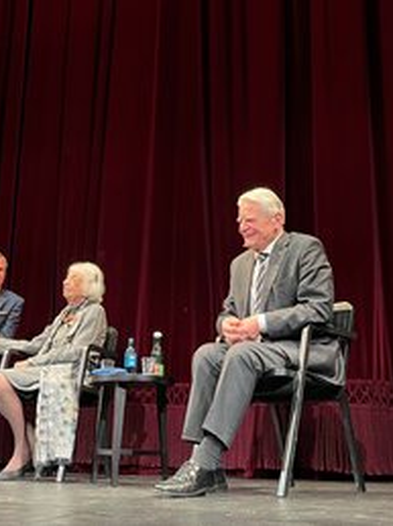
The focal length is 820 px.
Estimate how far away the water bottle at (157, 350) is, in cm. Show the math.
Edges: (156, 330), (157, 374)
True span ≈ 17.8 cm
Span in the image = √((157 - 156)² + (374 - 330)²) = 44 px
Depth = focal length · true span / span in the image = 820 · 17.8 / 44 = 331.7 cm
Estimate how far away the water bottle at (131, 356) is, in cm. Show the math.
Edges: (130, 337), (130, 371)
True span ≈ 14.8 cm
Span in the image = 371 - 337 = 34 px
Depth = focal length · true span / span in the image = 820 · 14.8 / 34 = 356.9 cm
